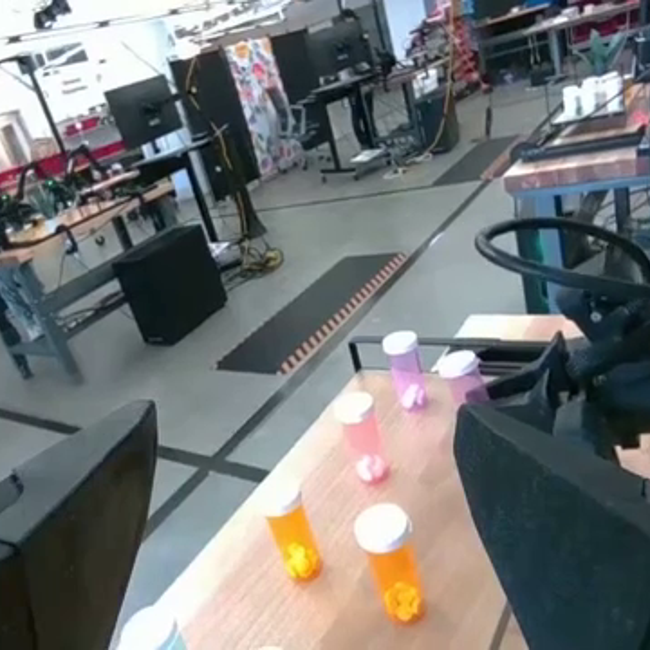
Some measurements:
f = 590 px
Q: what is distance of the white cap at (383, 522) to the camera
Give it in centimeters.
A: ~29.6 centimeters.
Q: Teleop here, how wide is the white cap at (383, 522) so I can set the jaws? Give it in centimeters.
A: ~2.8 centimeters.
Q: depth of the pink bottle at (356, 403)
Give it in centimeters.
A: ~40.6 centimeters.
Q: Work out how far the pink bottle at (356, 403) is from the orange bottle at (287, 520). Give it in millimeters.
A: ~103 millimeters.
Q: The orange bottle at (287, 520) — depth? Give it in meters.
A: ~0.337 meters.
